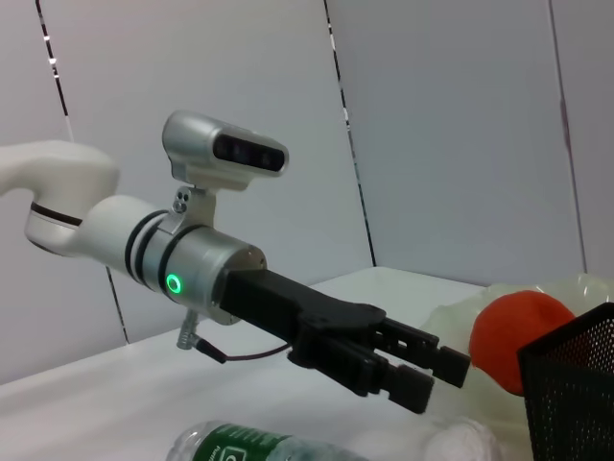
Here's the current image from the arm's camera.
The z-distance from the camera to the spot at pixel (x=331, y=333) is 34 centimeters.
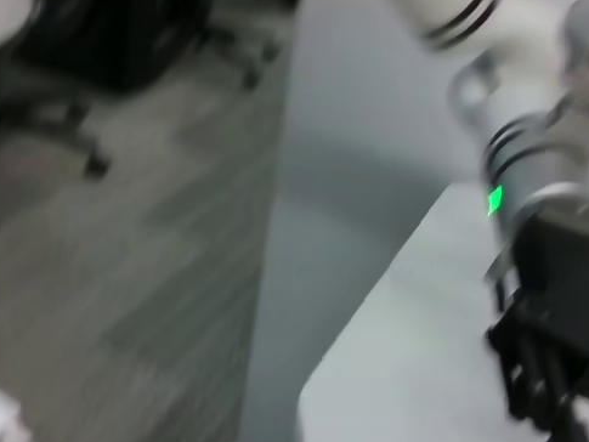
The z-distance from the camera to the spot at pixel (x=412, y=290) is 61 centimeters.
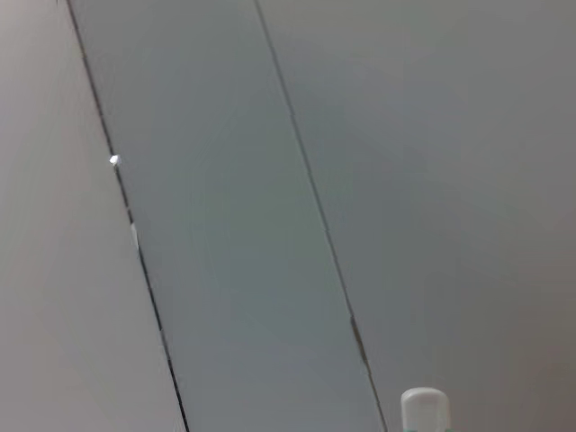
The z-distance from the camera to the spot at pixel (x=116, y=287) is 79 centimeters.
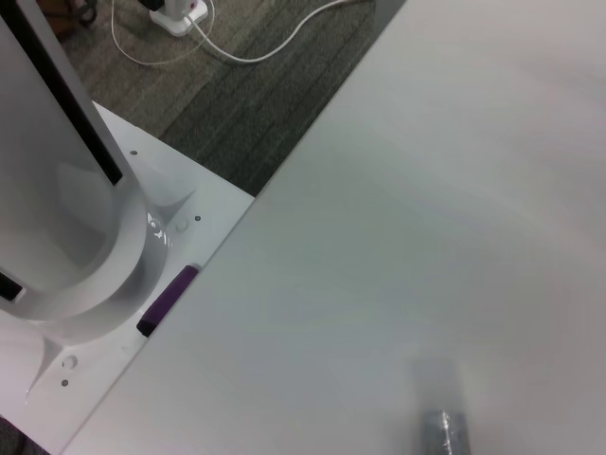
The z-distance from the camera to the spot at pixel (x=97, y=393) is 69 centimeters.
